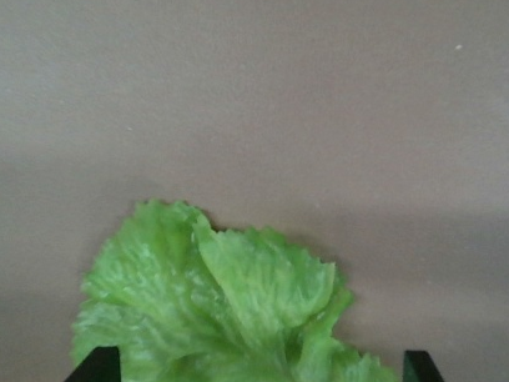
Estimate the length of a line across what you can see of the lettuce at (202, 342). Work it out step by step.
Physical span ~ 12.3 cm
Edges: (74, 342), (339, 342)
Span in pixels = 339 - 74 = 265 px
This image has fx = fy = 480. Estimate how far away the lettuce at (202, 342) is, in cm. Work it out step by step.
Depth = focal length * physical span / span in pixels = 480 * 12.3 / 265 = 22.3 cm
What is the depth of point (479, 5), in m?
0.214
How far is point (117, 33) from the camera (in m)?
0.214
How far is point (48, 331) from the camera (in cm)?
22.5
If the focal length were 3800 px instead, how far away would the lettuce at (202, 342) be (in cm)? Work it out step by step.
Depth = focal length * physical span / span in pixels = 3800 * 12.3 / 265 = 176.4 cm
